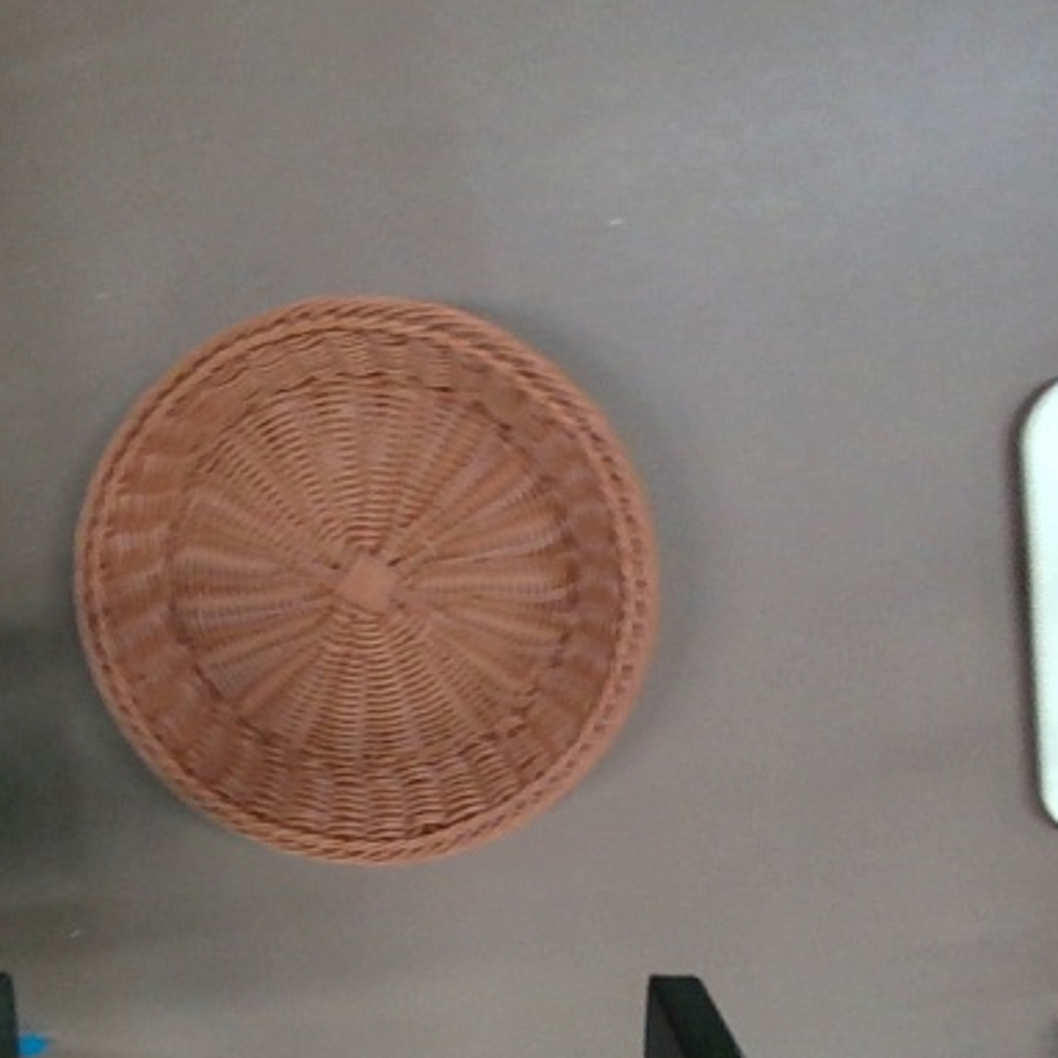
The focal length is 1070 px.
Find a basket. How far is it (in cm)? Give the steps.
Pixel: (366, 559)
Edges: (78, 581), (656, 581)
Span in pixels = 656 - 78 = 578 px
Real span ≈ 29.1 cm
Distance from the camera = focal length × real span / span in pixels = 1070 × 29.1 / 578 = 53.9 cm
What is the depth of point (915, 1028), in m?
0.661
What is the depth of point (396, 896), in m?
0.649
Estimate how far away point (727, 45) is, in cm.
51.4
